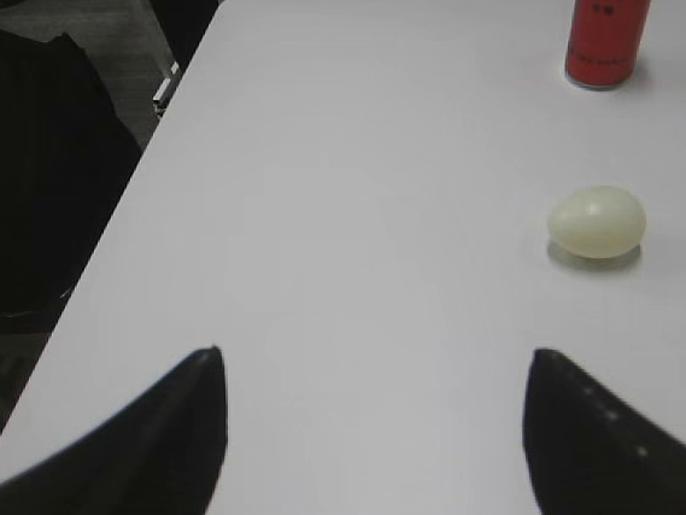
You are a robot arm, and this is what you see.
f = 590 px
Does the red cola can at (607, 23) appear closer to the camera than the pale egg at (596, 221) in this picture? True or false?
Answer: false
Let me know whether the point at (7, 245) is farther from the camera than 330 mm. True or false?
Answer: true
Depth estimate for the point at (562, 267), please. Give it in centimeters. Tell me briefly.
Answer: The point at (562, 267) has a depth from the camera of 37.9 cm.
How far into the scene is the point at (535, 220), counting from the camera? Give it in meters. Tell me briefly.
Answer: The point at (535, 220) lies at roughly 0.403 m from the camera.
